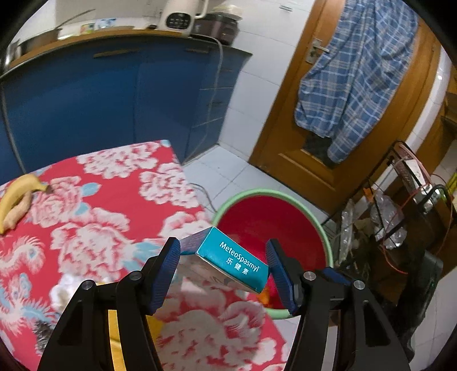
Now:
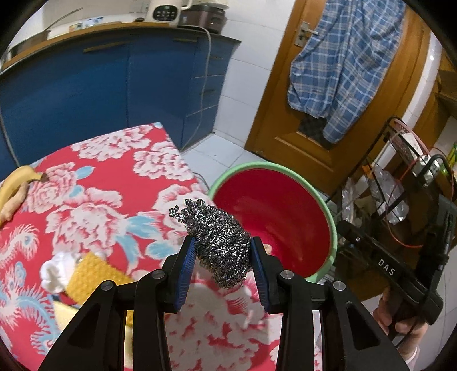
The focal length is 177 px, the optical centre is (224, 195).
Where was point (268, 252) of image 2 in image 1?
hidden
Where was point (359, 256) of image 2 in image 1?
[354, 277]
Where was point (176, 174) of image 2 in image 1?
[182, 200]
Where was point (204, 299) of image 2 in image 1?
[205, 324]
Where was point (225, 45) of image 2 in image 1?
[236, 57]
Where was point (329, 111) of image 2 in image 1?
[334, 131]
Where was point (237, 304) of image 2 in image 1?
[234, 329]
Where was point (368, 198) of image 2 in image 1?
[367, 220]
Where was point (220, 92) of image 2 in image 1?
[228, 105]
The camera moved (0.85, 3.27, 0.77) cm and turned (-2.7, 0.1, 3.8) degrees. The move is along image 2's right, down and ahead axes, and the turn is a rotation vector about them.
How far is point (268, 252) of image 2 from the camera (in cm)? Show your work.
In image 1: hidden, so can't triangulate
Estimated depth ~ 45.8 cm
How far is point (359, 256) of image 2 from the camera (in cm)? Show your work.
In image 1: (354, 277)
Lens distortion: too large to triangulate
Estimated depth ~ 53.9 cm
